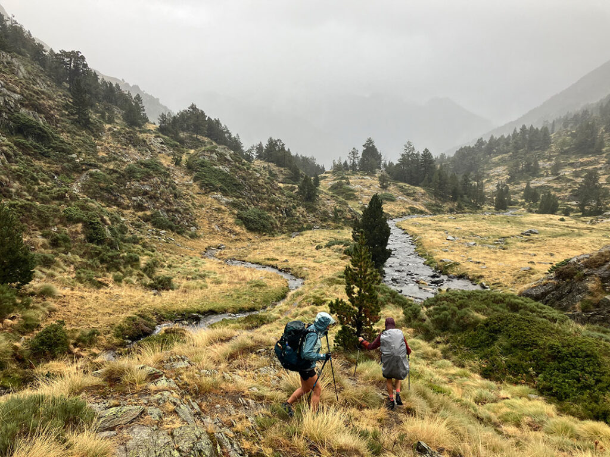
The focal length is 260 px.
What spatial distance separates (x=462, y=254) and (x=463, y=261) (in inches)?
166

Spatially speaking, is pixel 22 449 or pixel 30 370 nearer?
pixel 22 449

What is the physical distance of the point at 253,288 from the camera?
72.7 feet

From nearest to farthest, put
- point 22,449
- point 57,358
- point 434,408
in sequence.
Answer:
point 22,449
point 434,408
point 57,358

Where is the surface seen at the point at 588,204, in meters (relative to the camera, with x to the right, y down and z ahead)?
(74.06, -6.15, 67.69)

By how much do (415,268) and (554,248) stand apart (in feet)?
68.2

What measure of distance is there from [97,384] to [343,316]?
24.1 ft

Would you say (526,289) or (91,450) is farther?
(526,289)

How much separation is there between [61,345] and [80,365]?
518 centimetres

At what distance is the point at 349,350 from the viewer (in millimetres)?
9727

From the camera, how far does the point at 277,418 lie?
16.7 ft

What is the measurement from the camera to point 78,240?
778 inches

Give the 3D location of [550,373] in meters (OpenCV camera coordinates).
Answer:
(8.20, 4.85, 8.66)

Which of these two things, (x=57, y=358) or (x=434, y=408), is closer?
(x=434, y=408)

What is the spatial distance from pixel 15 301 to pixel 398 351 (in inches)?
609

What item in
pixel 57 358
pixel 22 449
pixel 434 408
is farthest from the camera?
pixel 57 358

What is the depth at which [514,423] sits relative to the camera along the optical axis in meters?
6.90

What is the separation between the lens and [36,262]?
14695 mm

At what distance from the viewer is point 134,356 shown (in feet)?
23.3

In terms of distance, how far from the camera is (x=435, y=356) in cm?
1145

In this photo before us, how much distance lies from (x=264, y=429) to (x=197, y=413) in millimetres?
1333

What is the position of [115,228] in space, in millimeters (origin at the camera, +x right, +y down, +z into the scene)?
(-18574, -29, 25344)

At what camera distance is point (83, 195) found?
28.4 meters
